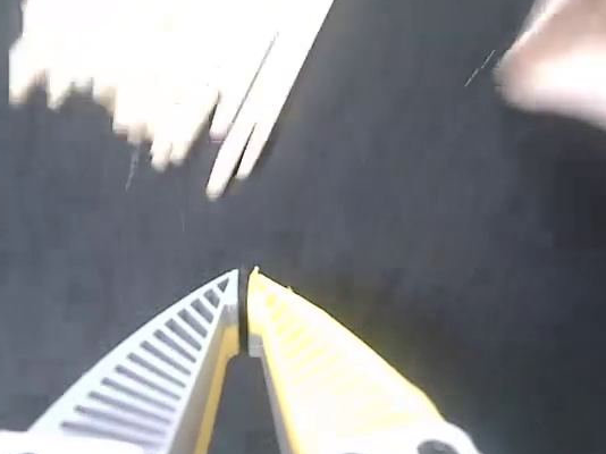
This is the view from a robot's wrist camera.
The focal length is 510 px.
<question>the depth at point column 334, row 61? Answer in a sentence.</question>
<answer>Point column 334, row 61 sits 6.6 inches from the camera.</answer>
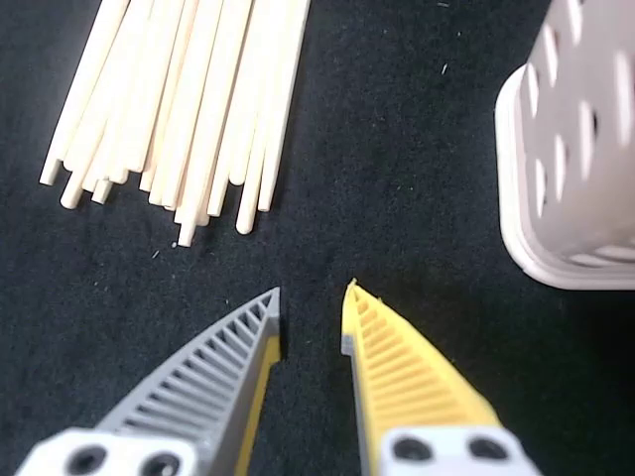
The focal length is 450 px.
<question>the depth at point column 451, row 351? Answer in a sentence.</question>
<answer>Point column 451, row 351 sits 5.4 inches from the camera.</answer>
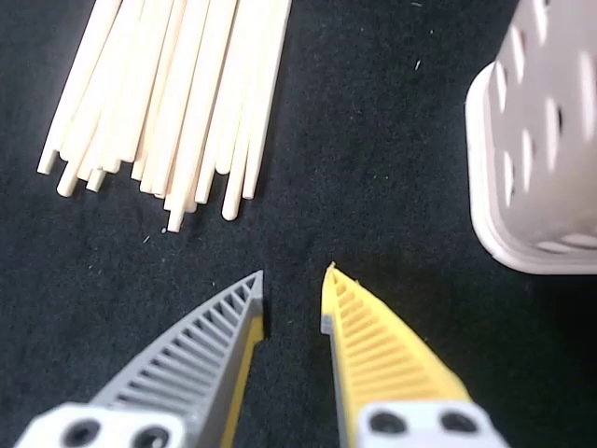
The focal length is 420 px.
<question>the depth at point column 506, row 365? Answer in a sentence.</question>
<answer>Point column 506, row 365 sits 5.2 inches from the camera.</answer>
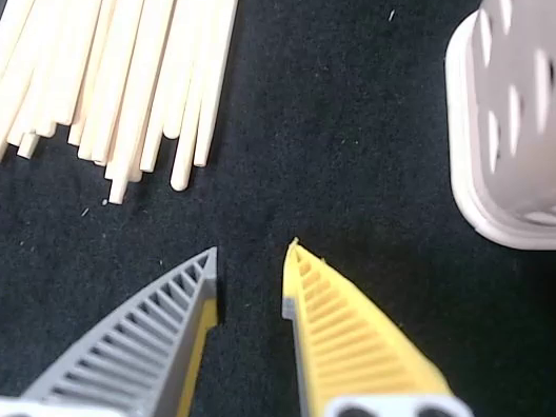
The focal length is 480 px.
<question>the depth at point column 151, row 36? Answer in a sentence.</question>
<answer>Point column 151, row 36 sits 6.4 inches from the camera.</answer>
